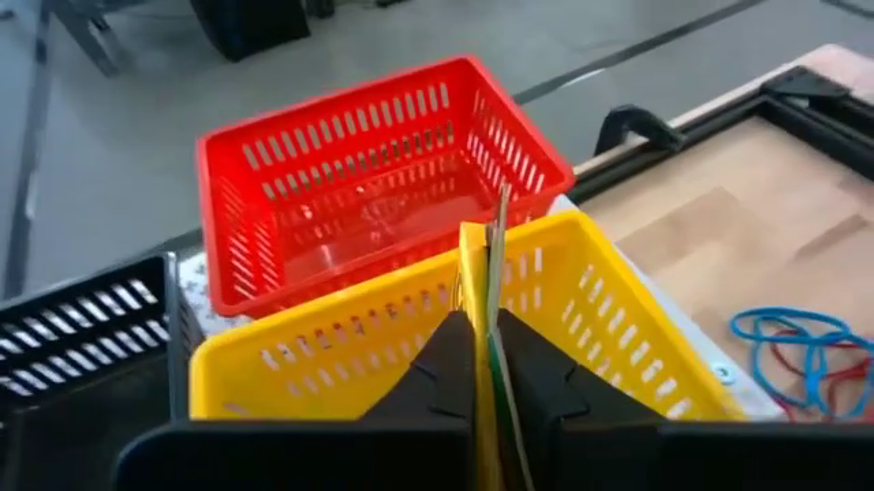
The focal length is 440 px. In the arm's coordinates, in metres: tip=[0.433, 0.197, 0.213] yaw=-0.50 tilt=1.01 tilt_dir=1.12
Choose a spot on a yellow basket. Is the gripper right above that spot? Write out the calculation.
Yellow basket: at (575, 293)
Where the gripper would land: (486, 489)
Error right in the image: about 0.043 m
Error up in the image: about 0.051 m
Image right, in the arm's axes = (cos(yaw), sin(yaw)) = (cos(-0.50), sin(-0.50)) = (0.878, -0.479)
Image up, in the arm's axes = (-sin(yaw), cos(yaw)) = (0.479, 0.878)
Move = error right * image right + error up * image up = 0.043 * (0.878, -0.479) + 0.051 * (0.479, 0.878) = (0.062, 0.024) m
Target = tip + move = (0.433, 0.197) + (0.062, 0.024) = (0.495, 0.221) m
Distance to move = sqrt(0.062^2 + 0.024^2) = 0.066 m
Lined up (within 0.02 m)? 0.066 >= 0.02, so no
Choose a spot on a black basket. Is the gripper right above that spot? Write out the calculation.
Black basket: at (89, 388)
Where the gripper would land: (486, 489)
Error right in the image: about -0.200 m
Error up in the image: about 0.029 m
Image right, in the arm's axes = (cos(yaw), sin(yaw)) = (cos(-0.50), sin(-0.50)) = (0.878, -0.479)
Image up, in the arm's axes = (-sin(yaw), cos(yaw)) = (0.479, 0.878)
Move = error right * image right + error up * image up = -0.200 * (0.878, -0.479) + 0.029 * (0.479, 0.878) = (-0.162, 0.121) m
Target = tip + move = (0.433, 0.197) + (-0.162, 0.121) = (0.271, 0.318) m
Distance to move = sqrt((-0.162)^2 + 0.121^2) = 0.202 m
Lined up (within 0.02 m)? 0.202 >= 0.02, so no
